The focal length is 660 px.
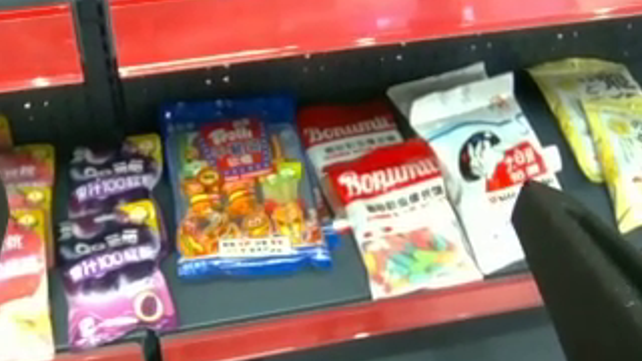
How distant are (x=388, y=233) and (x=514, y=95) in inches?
11.88

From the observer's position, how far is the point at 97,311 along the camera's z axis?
61.7 centimetres

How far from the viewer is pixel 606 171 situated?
82.2 cm

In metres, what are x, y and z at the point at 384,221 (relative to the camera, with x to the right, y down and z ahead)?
(0.063, 0.046, 0.713)

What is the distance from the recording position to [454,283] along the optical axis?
0.71 metres

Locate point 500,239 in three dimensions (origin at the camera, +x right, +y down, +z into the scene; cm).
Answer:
(18.8, 6.6, 73.9)

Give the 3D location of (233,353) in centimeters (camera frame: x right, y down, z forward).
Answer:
(-9.0, 17.9, 65.6)

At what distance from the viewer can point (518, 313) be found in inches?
44.68

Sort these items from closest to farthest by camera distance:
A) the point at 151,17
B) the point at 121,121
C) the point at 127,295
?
1. the point at 151,17
2. the point at 127,295
3. the point at 121,121

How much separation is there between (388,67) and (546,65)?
0.23 meters

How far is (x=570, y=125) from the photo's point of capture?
860 millimetres

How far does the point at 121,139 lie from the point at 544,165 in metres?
0.48

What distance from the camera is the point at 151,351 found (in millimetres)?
624

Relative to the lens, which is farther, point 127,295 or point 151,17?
point 127,295

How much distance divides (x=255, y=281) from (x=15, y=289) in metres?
0.24

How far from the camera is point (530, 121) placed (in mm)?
872

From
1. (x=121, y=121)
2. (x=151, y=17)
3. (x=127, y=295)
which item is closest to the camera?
(x=151, y=17)

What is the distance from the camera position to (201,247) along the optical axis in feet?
2.16

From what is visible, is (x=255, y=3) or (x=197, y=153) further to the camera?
(x=197, y=153)

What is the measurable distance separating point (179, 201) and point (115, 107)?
14.9 cm

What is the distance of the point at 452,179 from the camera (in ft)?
2.47

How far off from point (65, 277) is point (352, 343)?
1.782 feet

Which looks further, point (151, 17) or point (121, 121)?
point (121, 121)
